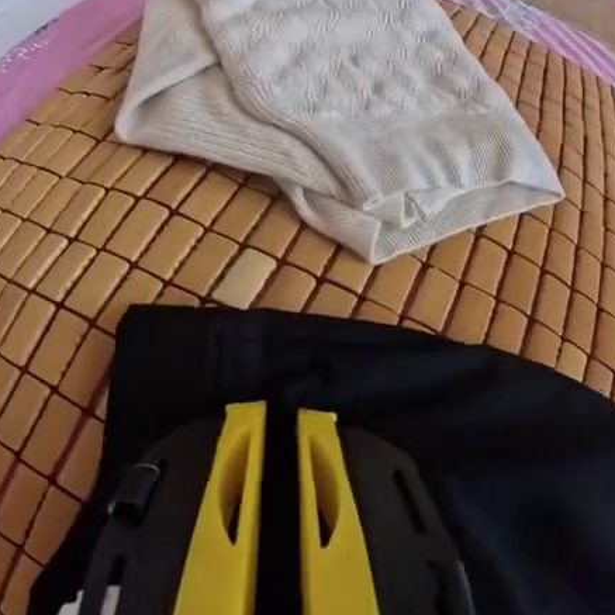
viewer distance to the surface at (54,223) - 25.8 centimeters
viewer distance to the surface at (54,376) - 20.8 centimeters
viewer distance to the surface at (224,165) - 28.9 centimeters
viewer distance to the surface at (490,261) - 27.3 centimeters
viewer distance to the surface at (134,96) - 28.3 centimeters
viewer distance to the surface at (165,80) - 28.2 centimeters
